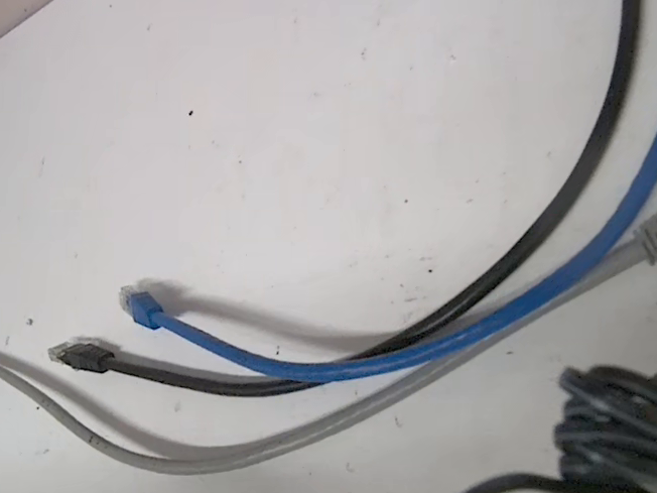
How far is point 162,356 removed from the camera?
326 millimetres

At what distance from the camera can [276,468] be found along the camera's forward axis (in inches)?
10.19

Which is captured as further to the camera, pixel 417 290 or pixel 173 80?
pixel 173 80

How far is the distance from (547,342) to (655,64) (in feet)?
0.303

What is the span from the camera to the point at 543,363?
0.696ft

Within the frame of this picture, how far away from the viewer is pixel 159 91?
41.7 cm

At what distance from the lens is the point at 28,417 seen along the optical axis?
14.94 inches

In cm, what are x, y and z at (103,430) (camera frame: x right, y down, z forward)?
(-11.3, 8.8, 33.4)

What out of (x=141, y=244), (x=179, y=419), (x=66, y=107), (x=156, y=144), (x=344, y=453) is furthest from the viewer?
(x=66, y=107)

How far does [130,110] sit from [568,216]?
29.4 centimetres

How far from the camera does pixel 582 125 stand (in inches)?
9.36

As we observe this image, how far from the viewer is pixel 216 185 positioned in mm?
351

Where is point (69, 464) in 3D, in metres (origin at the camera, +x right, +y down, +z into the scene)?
(-0.134, 0.106, 0.341)

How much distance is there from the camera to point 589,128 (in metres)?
0.236

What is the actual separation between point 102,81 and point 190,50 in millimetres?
87

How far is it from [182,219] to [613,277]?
0.721 ft

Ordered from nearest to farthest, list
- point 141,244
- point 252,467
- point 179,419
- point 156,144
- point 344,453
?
point 344,453
point 252,467
point 179,419
point 141,244
point 156,144

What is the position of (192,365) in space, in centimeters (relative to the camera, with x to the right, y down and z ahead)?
(-6.2, 5.3, 31.1)

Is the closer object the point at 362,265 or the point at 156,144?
the point at 362,265

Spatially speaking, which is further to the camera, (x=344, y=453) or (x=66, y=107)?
(x=66, y=107)

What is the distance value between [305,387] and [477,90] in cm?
12.6

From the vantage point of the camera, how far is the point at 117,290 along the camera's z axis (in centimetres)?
37.0

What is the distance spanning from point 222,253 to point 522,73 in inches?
6.01
